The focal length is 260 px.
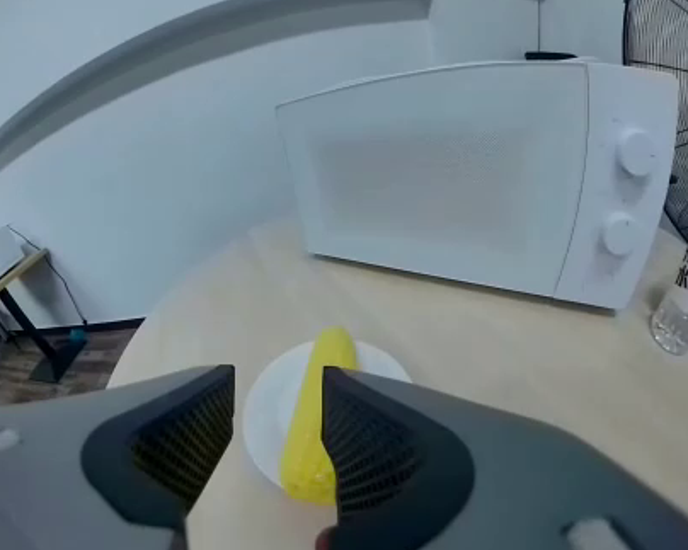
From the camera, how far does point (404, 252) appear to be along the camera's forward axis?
35.2 centimetres

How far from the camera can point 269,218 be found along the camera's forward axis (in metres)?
1.176

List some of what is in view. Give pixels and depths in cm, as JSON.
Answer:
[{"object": "yellow corn cob", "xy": [312, 423], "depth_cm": 18.0}, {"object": "small round white plate", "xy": [264, 414], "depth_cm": 21.9}]

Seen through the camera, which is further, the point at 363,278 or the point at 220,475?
the point at 363,278

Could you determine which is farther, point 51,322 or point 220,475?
point 51,322

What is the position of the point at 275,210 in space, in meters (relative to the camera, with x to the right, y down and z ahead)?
(-0.323, -0.309, 1.162)

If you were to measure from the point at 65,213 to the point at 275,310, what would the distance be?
1594 mm

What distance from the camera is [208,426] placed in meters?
0.075

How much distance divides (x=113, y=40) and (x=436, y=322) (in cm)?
136.1

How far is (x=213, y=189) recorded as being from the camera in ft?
3.434

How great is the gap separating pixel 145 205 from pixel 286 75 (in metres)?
0.930

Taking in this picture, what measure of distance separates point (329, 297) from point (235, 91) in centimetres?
102.2

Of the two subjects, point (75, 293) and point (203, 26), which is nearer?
point (203, 26)

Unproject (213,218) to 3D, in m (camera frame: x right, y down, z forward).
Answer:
(-0.632, -0.273, 1.121)

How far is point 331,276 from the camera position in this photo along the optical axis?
404 mm

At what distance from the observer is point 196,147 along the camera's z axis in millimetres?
926

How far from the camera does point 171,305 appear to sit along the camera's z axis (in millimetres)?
381

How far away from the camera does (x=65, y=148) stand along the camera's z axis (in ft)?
2.367
